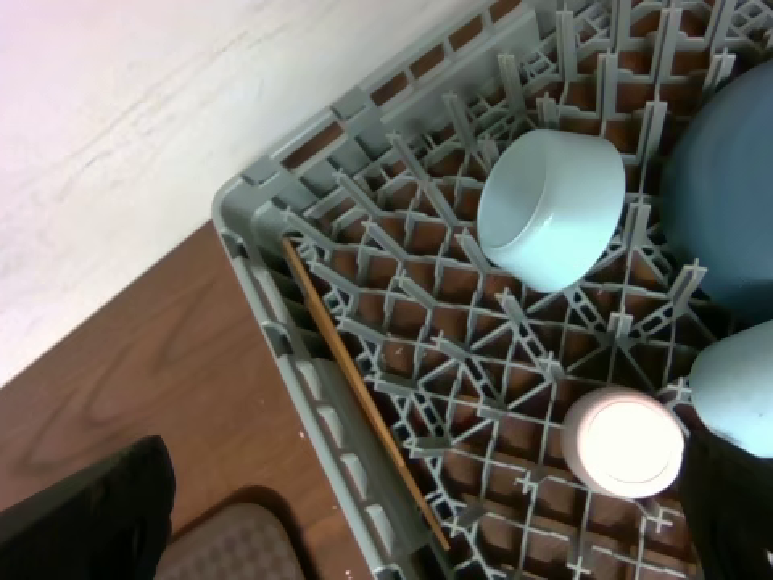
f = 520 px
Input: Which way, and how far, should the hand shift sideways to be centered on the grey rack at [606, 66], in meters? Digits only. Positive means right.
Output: 0.139
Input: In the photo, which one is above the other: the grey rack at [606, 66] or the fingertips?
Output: the grey rack at [606, 66]
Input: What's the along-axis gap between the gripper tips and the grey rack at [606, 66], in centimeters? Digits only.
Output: 34.3
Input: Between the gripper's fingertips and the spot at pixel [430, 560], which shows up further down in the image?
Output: the spot at pixel [430, 560]
